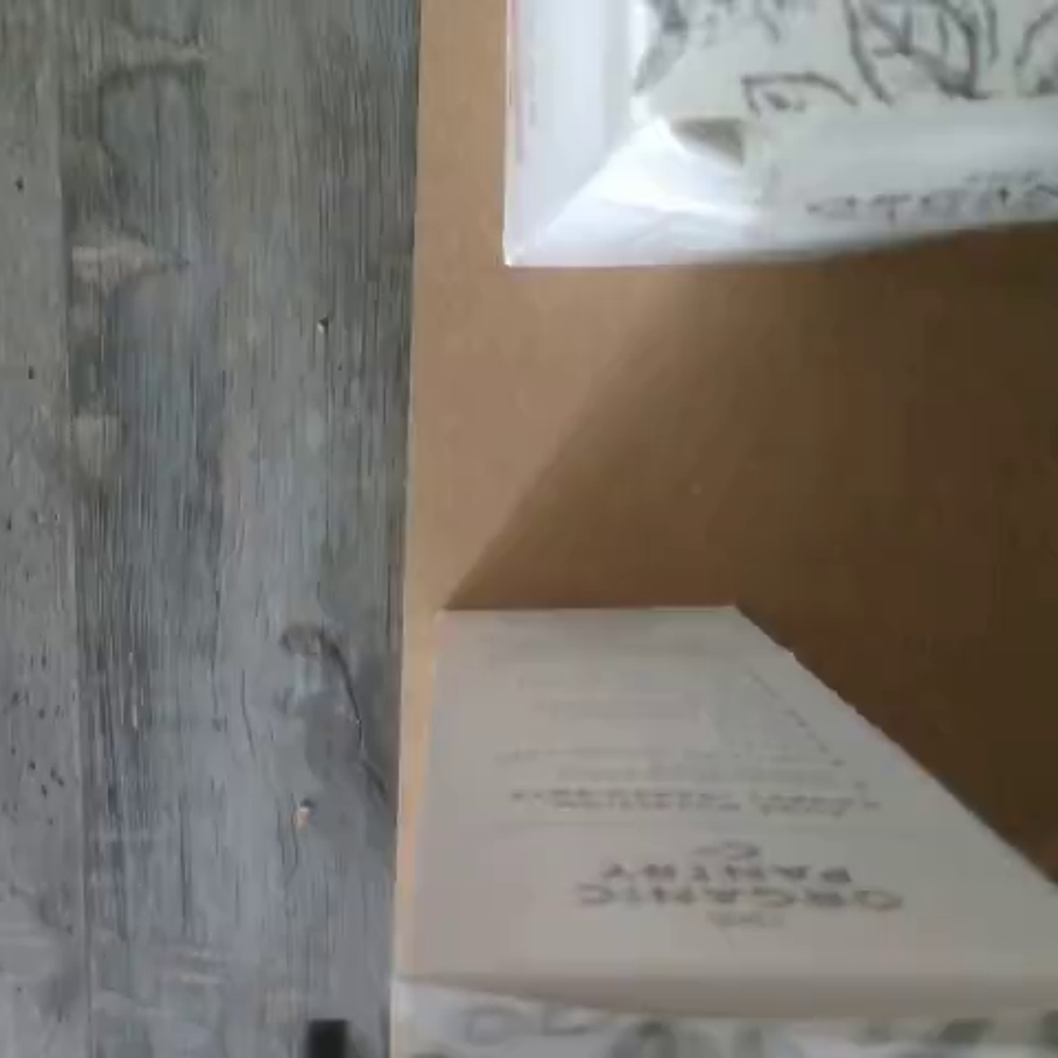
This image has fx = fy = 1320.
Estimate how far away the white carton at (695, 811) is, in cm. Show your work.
Actual span ≈ 6.4 cm
Edges: (424, 792), (998, 834)
Apparent span = √((998 − 424)² + (834 − 792)²) = 576 px
Distance = focal length × actual span ÷ apparent span = 1320 × 6.4 ÷ 576 = 14.7 cm
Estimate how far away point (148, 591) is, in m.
0.368
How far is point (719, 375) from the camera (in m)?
0.286
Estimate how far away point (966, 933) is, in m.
0.120
